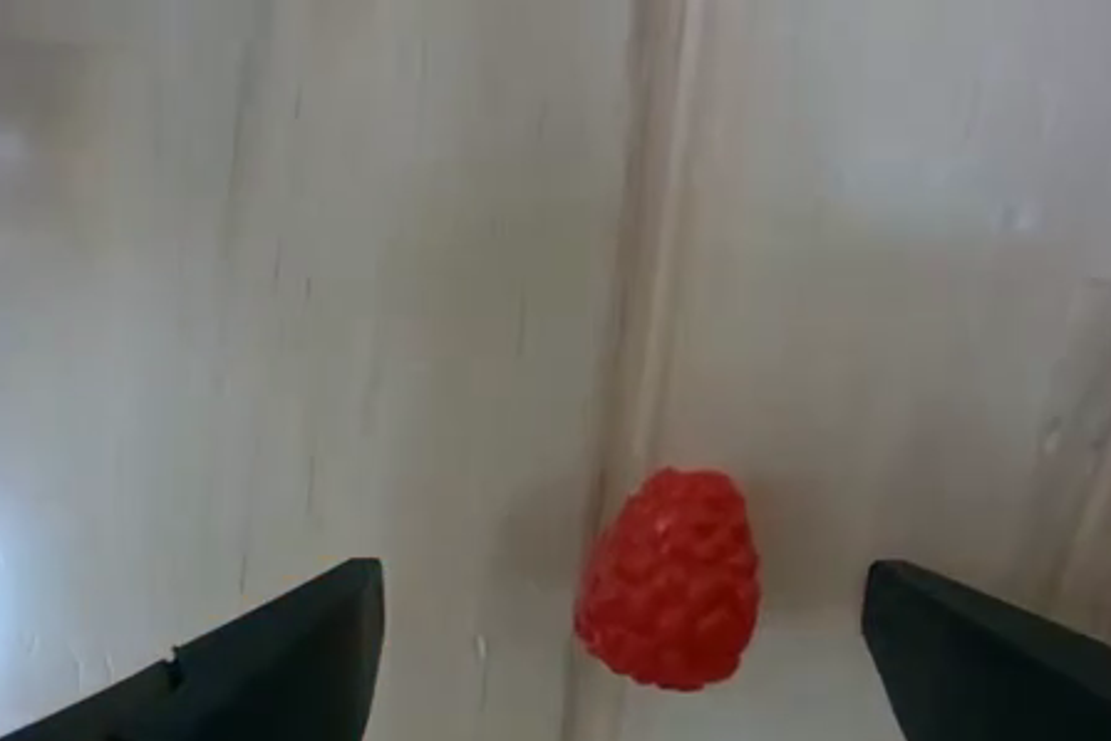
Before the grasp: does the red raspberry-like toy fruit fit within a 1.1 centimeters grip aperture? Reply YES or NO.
NO
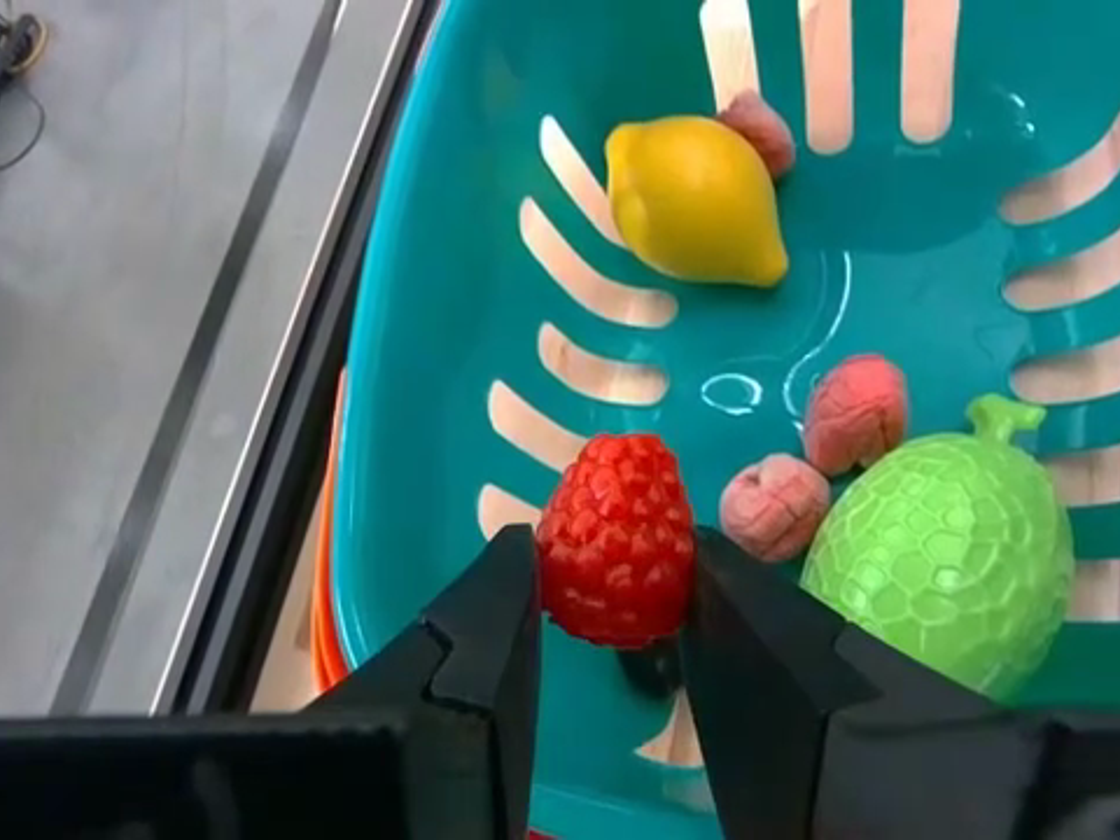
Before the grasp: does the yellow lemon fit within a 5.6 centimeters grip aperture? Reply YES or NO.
YES
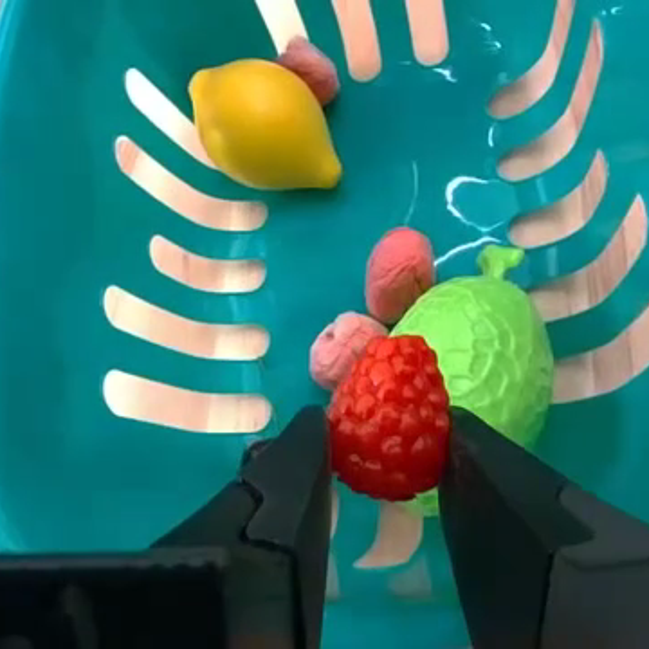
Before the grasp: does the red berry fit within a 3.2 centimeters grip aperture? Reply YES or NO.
YES
